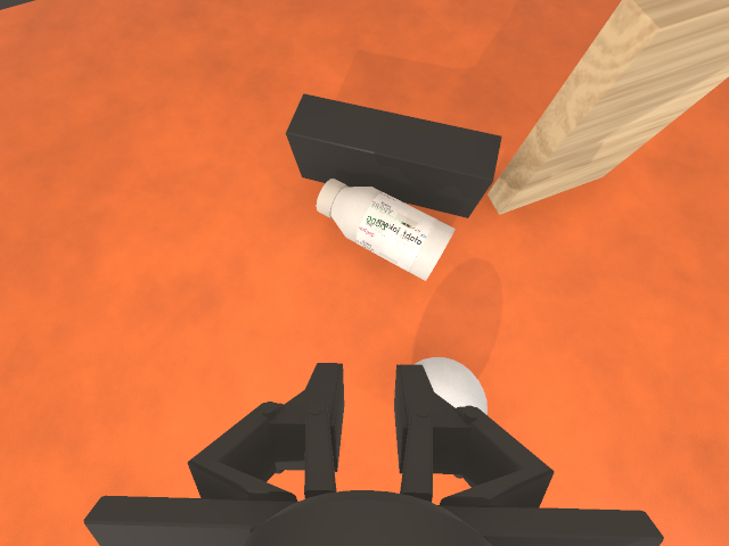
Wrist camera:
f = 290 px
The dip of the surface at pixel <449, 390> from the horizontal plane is 20 deg.
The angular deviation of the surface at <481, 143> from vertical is 90 deg.
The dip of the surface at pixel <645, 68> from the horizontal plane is 90 deg.
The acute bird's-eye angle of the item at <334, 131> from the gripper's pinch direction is 15 deg.
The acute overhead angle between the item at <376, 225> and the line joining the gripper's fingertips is 30 deg.
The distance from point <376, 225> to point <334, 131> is 0.079m.
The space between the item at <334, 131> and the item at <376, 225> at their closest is 0.010m.
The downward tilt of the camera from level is 73 deg.
